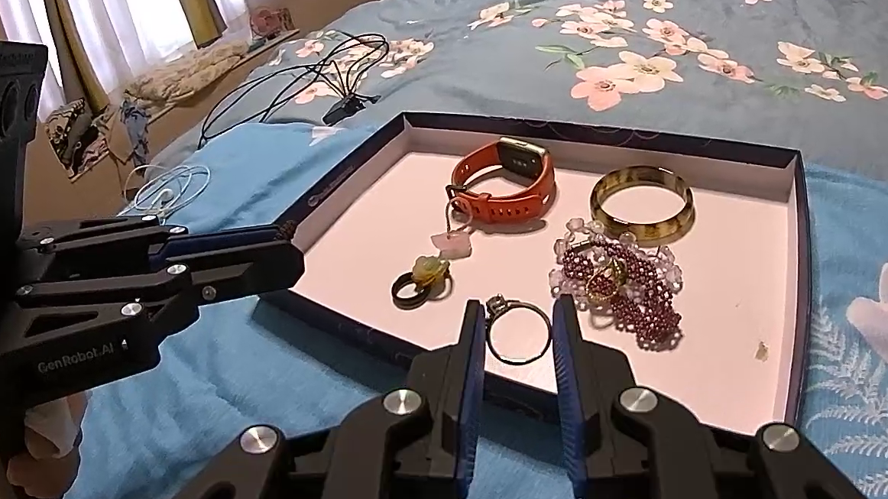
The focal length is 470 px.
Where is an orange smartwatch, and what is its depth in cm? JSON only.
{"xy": [527, 161], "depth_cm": 31.0}
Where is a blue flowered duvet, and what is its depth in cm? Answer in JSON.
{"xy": [591, 37], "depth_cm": 64.5}
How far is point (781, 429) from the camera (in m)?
0.066
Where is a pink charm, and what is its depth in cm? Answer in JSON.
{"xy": [455, 244], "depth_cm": 26.8}
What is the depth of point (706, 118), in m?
0.473
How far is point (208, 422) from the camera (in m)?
0.191
